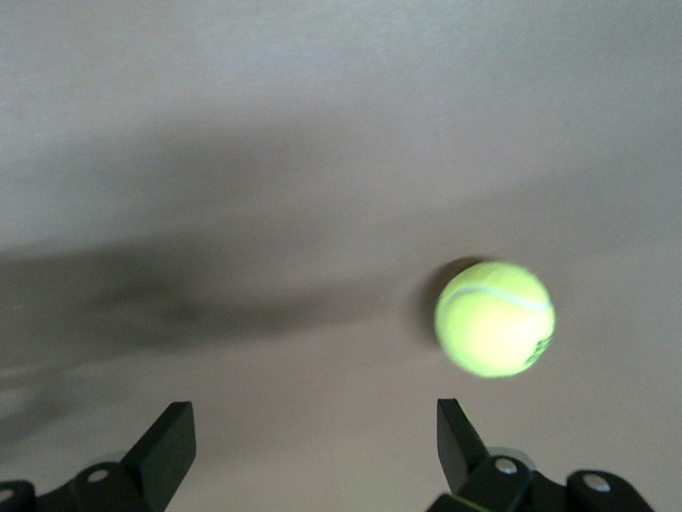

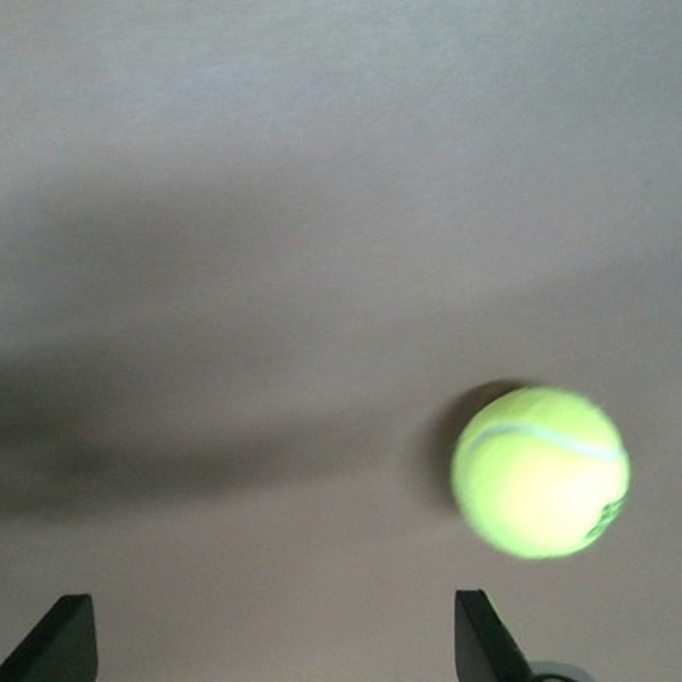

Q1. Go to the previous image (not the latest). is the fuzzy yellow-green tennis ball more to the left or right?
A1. Right.

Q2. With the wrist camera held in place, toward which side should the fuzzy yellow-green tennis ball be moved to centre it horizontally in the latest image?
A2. Left.

